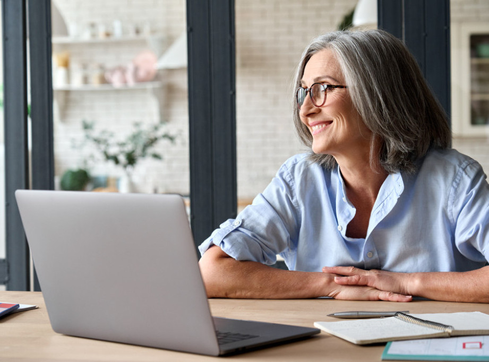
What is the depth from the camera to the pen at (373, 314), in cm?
111.3
